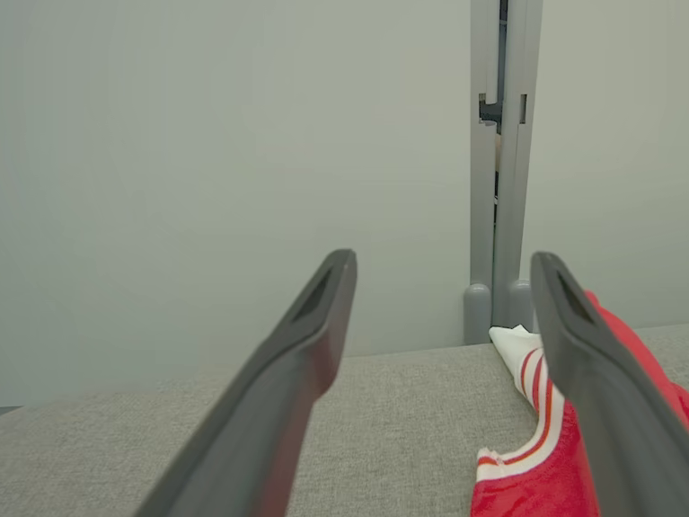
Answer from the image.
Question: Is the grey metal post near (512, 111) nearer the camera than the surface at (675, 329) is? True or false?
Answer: False

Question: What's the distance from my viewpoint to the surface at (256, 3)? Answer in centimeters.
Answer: 47.8 cm

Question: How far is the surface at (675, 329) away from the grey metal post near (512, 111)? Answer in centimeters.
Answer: 30.5 cm

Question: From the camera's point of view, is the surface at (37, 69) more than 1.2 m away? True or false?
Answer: False

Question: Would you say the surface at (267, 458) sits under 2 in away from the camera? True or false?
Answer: False

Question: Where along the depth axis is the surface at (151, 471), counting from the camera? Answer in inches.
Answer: 10.5 in

